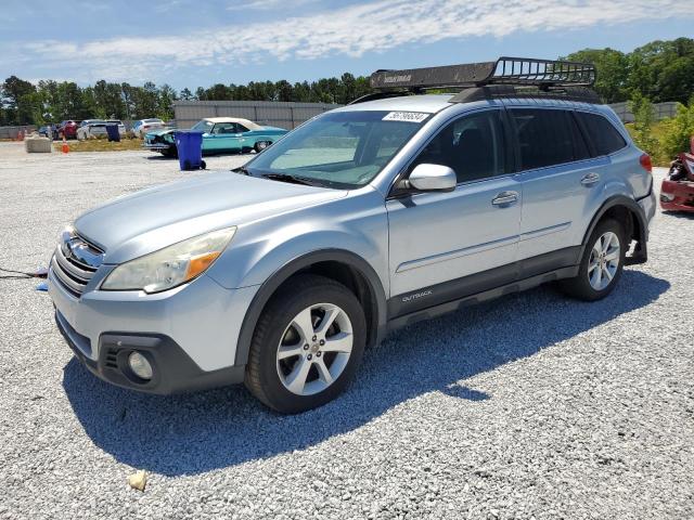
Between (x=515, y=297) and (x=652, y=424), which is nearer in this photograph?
(x=652, y=424)

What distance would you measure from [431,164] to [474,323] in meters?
1.53

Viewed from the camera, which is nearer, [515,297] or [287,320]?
[287,320]

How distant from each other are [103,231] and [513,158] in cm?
279

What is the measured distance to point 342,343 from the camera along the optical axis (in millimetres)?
3287

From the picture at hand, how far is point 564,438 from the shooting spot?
296cm

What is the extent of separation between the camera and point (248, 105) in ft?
138

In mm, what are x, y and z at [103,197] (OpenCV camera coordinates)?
(-4986, -1277, 11797)

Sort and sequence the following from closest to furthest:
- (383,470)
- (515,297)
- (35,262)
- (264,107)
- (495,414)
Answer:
(383,470)
(495,414)
(515,297)
(35,262)
(264,107)

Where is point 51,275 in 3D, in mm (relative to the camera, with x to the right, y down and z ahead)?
(-1780, 95, 3469)

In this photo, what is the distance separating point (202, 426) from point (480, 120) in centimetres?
272

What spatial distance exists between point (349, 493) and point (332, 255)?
1.22 metres

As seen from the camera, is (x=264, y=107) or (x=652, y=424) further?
(x=264, y=107)

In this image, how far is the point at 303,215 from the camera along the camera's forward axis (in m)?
3.14

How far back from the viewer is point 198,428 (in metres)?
3.12

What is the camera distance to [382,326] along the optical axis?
11.4 ft

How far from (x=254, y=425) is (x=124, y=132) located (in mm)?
55708

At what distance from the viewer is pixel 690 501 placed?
2.50m

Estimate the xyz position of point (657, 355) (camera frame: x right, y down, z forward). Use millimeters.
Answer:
(2119, 654, 3928)

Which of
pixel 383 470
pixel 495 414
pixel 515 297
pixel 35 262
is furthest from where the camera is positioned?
pixel 35 262

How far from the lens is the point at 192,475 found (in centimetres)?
272

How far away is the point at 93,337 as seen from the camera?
2902mm

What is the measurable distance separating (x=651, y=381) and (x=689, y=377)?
272 millimetres
